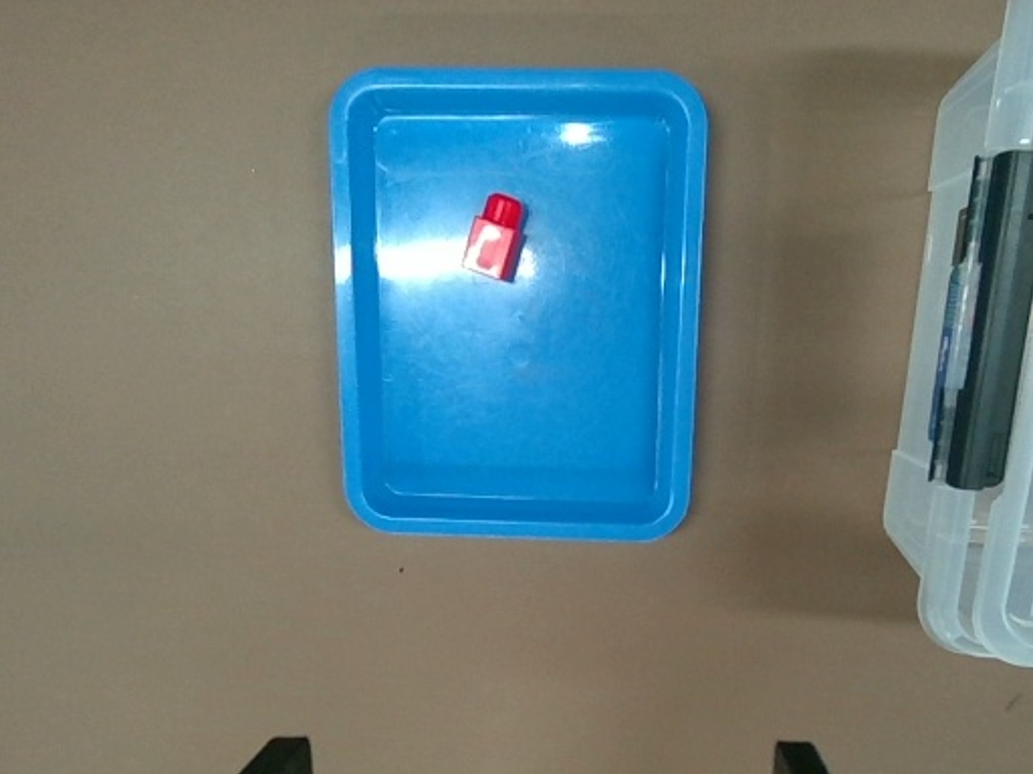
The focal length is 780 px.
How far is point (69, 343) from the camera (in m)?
0.61
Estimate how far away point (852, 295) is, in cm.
58.1
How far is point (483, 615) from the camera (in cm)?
64.8
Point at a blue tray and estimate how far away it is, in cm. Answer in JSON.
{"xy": [519, 408], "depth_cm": 60.9}
